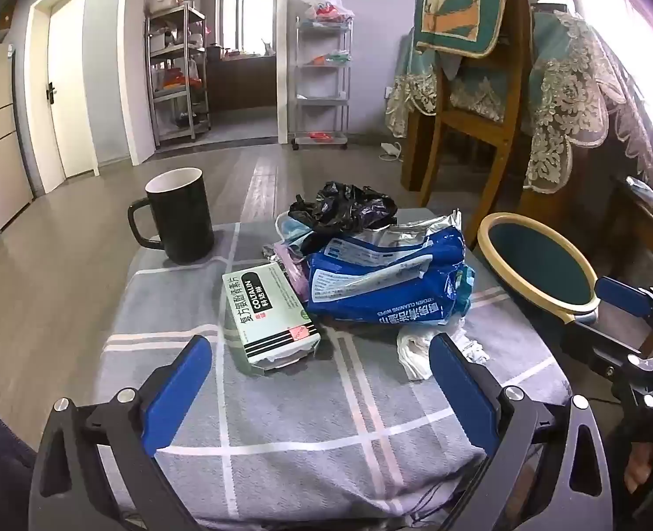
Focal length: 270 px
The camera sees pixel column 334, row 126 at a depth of 164.1 centimeters.
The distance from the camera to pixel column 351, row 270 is 26.3 centimeters.
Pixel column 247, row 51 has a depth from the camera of 283.4 centimeters.
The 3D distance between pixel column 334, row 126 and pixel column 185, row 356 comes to 183.2 centimeters.
